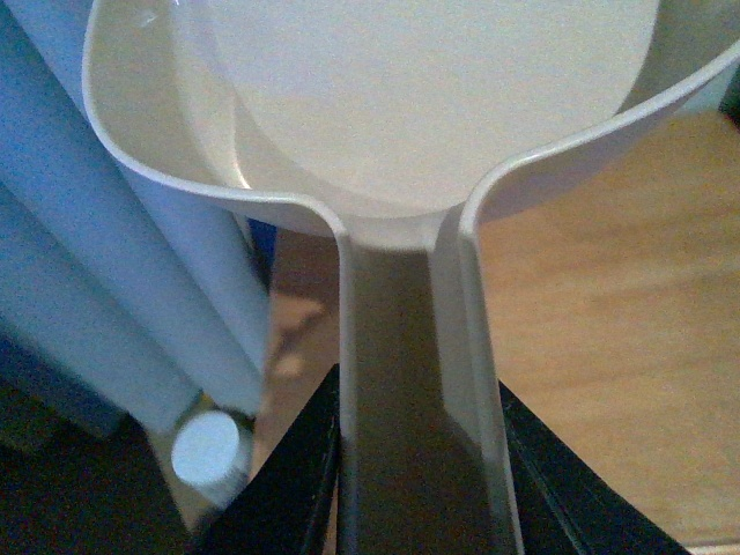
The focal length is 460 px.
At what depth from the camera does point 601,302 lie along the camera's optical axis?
366 mm

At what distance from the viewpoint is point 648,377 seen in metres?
0.320

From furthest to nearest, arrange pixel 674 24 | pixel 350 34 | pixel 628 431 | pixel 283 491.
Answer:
pixel 628 431 > pixel 350 34 > pixel 674 24 > pixel 283 491

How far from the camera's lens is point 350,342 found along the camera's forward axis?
0.271ft

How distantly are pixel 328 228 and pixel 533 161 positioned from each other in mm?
44

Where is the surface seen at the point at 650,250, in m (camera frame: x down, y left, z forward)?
(-0.029, -0.239, 0.390)

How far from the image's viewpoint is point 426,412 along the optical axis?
3.50 inches

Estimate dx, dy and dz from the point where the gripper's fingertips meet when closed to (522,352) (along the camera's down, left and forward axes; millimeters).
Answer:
(31, -107, 249)

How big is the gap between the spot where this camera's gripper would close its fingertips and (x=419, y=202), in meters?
0.082

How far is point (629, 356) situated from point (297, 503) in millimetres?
335

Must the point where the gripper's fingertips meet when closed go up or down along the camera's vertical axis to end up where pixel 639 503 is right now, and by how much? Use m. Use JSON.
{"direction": "down", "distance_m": 0.111}

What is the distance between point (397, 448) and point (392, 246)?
45 millimetres

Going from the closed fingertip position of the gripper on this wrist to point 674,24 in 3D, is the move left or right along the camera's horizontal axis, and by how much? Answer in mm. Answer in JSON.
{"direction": "right", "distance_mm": 90}

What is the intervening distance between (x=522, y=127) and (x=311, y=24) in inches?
3.77

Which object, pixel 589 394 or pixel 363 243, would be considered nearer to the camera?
pixel 363 243

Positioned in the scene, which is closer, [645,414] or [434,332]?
[434,332]

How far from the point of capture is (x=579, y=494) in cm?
6.5

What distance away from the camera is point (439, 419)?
0.086 metres

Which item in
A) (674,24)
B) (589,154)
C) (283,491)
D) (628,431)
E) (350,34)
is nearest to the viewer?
(283,491)

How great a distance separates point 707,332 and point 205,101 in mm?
362

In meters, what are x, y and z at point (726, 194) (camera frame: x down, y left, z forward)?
(-0.080, -0.323, 0.413)

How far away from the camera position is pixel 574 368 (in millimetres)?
335

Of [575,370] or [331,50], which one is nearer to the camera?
[331,50]

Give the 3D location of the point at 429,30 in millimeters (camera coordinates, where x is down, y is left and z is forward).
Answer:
(-96, -23, 174)

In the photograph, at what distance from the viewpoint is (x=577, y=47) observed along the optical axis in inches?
6.32

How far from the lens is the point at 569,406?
318mm

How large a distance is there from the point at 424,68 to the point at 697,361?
289 millimetres
